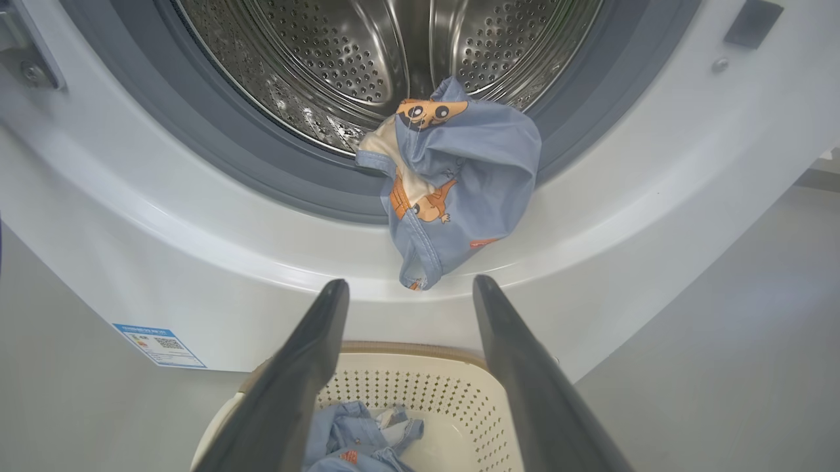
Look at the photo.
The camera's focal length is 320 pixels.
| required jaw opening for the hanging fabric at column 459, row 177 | 0.11 m. |
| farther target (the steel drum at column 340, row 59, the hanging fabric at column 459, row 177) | The steel drum. |
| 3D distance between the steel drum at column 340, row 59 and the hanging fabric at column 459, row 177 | 0.40 m. |
